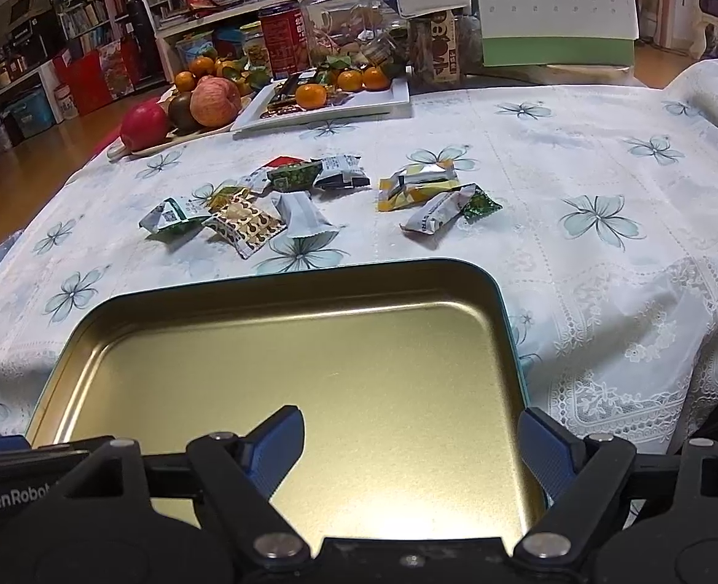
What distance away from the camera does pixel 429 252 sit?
1.148 ft

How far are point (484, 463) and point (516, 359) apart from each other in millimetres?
56

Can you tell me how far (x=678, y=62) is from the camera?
166.5cm

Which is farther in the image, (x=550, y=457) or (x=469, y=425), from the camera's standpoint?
(x=469, y=425)

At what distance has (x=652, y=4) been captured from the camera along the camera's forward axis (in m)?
1.82

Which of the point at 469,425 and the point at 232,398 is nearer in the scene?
the point at 469,425

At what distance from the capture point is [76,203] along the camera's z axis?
1.917 feet

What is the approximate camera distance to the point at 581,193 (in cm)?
37.3

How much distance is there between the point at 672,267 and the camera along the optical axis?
0.27 m

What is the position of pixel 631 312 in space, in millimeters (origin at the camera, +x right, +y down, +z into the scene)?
(174, 13, 257)

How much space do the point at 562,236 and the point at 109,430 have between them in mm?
364

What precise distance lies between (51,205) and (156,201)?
276 mm

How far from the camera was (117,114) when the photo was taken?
2273mm

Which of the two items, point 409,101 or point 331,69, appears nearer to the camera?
point 409,101

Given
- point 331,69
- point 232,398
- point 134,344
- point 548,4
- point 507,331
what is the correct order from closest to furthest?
point 507,331
point 232,398
point 134,344
point 548,4
point 331,69

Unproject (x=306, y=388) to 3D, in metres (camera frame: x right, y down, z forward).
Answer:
(-0.033, 0.058, 0.272)

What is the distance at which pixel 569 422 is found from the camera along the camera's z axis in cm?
25.2

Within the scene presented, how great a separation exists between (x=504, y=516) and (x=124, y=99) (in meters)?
3.13

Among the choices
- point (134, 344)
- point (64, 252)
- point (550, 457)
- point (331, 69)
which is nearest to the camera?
point (550, 457)

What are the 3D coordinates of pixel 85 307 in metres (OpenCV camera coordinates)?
(-0.265, 0.013, 0.385)

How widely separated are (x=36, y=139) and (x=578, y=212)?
3.57m

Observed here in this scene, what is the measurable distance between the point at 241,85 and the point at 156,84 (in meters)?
2.29

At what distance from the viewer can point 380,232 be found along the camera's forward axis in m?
0.38
